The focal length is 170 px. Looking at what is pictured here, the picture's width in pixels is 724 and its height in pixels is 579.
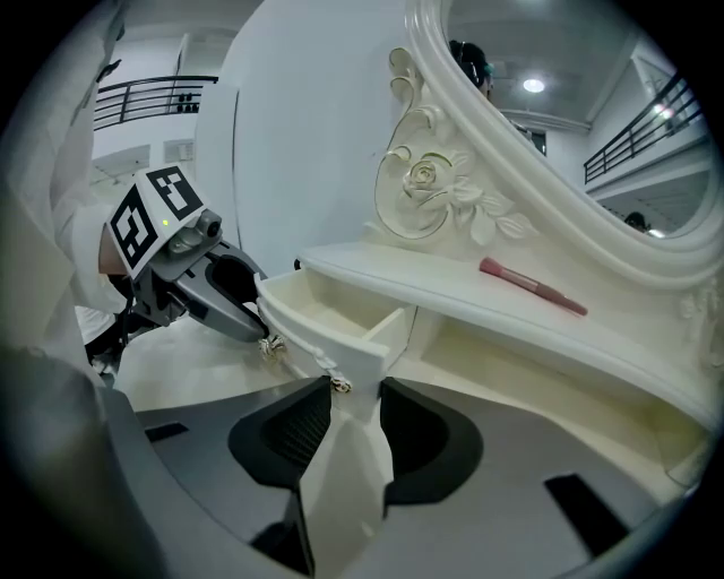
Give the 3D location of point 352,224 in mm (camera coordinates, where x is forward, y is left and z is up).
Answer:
(342, 15, 144)

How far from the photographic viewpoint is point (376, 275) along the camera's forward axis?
0.139m

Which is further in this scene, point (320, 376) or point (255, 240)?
point (255, 240)

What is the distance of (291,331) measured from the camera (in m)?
0.109

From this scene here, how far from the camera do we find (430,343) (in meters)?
0.174

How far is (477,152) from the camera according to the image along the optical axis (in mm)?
137

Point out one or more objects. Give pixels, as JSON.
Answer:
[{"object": "drawer", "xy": [329, 321]}]

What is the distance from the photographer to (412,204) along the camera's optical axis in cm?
21.2

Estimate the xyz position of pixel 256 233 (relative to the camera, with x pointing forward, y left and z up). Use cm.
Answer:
(76.7, 52.5, 30.5)

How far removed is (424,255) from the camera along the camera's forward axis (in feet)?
0.723

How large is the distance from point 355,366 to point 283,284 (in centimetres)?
11.0

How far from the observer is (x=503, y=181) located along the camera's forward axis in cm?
13.3

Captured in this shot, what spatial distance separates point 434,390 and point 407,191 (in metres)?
0.221

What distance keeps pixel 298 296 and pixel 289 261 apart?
46.9 centimetres

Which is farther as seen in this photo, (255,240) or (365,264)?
(255,240)

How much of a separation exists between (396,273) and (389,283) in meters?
0.023

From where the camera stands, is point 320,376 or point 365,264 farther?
point 365,264

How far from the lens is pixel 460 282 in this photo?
13.4cm
